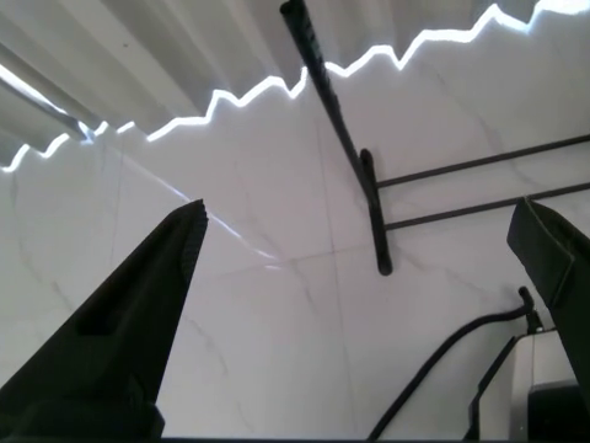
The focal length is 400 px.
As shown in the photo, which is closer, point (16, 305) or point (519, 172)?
point (519, 172)

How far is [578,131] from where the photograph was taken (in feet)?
3.484

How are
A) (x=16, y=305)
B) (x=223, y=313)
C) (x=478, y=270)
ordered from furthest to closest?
1. (x=16, y=305)
2. (x=223, y=313)
3. (x=478, y=270)

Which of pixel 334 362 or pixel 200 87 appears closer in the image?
pixel 334 362

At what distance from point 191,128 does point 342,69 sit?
1.916 feet

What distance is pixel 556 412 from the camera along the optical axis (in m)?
0.696

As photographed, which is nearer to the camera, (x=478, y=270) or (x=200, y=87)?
(x=478, y=270)

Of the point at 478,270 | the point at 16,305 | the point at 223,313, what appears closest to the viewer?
the point at 478,270

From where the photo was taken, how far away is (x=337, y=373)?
3.447 ft

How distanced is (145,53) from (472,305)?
1.273 meters

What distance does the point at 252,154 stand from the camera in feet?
4.501

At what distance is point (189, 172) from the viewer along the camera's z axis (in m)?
1.423

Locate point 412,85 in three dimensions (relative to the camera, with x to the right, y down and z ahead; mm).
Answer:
(385, -443, 1278)

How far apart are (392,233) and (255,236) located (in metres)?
0.425

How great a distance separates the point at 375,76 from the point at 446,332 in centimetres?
85.1

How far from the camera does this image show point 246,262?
1241 millimetres

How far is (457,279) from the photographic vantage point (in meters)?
1.034

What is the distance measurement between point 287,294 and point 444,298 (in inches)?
17.31

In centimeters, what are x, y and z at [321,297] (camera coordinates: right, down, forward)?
(7.7, 21.6, 113.3)

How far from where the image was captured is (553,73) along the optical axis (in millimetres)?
1142

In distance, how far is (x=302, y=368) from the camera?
108.2 centimetres

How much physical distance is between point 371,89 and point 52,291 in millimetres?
1280

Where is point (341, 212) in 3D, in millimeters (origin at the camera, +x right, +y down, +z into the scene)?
(142, -27, 1203)
